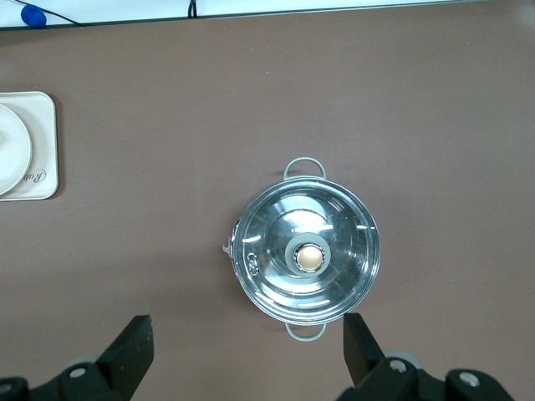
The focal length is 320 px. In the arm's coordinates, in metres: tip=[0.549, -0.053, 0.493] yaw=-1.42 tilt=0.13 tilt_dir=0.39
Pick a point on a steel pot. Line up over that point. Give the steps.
Steel pot: pixel (302, 250)
Spot straight below the gripper: (269, 237)
Error right in the image ≈ 0.051 m
Error up in the image ≈ -0.008 m
Image right, in the arm's axes = (cos(yaw), sin(yaw)) = (cos(-1.42), sin(-1.42)) = (0.150, -0.989)
Image up, in the arm's axes = (-sin(yaw), cos(yaw)) = (0.989, 0.150)
Move = error right * image right + error up * image up = 0.051 * (0.150, -0.989) + (-0.008) * (0.989, 0.150) = (0.000, -0.052) m
New position = tip + move = (0.549, -0.053) + (0.000, -0.052) = (0.549, -0.105) m
Distance to move = sqrt(0.000^2 + (-0.052)^2) = 0.052 m
Lined up before the move (within 0.02 m)? 0.052 >= 0.02, so no
